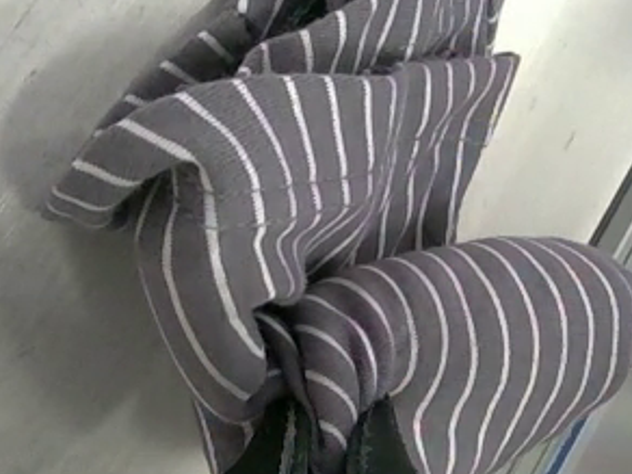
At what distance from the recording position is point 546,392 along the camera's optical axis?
163 mm

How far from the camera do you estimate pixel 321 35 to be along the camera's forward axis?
5.49 inches

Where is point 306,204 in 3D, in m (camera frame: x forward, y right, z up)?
(0.131, -0.001, 0.005)

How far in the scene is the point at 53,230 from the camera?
12.7cm

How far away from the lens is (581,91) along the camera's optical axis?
0.250 m

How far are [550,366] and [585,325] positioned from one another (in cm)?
1.2

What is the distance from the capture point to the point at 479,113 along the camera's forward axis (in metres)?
0.179

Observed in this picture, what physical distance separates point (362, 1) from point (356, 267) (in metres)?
0.045

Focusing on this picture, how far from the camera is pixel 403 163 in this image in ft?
0.529

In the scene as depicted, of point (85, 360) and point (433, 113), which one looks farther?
point (433, 113)

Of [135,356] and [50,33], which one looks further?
[135,356]

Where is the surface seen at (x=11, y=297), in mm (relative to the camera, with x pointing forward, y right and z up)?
(125, -44, -9)

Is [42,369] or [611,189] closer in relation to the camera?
[42,369]

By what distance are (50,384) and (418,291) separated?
6.3 centimetres

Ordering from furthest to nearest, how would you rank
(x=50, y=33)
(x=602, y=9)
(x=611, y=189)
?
1. (x=611, y=189)
2. (x=602, y=9)
3. (x=50, y=33)

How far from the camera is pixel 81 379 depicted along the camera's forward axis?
0.140m

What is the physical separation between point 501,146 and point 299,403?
0.116 metres

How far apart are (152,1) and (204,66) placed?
0.012 meters

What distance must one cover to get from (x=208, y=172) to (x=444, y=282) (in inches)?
2.18

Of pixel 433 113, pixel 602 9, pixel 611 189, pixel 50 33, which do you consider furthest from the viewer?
pixel 611 189

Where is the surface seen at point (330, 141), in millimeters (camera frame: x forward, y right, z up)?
(133, 2, 14)

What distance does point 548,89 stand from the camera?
0.234 meters

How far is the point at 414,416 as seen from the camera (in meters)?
0.149
